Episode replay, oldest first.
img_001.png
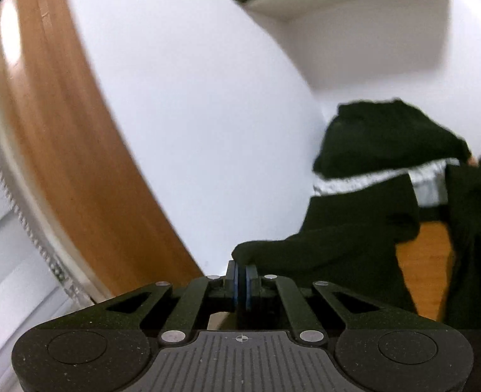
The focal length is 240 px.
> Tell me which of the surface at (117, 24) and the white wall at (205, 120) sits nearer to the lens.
The surface at (117, 24)
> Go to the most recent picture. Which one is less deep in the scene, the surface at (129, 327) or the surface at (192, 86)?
The surface at (129, 327)
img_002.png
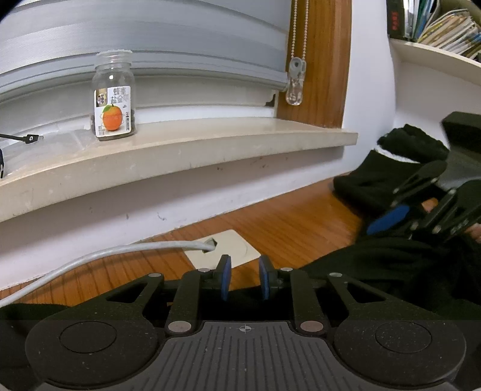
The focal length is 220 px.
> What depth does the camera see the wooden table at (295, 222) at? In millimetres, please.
294 mm
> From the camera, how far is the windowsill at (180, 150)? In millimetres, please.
179 mm
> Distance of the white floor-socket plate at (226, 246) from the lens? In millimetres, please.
237 mm
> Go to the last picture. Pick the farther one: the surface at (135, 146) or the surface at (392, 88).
The surface at (392, 88)
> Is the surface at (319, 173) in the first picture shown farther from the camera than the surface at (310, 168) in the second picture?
Yes
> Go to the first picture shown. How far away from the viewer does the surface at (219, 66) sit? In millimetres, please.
302 mm
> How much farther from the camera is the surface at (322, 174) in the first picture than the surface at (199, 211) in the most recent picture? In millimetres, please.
202 mm
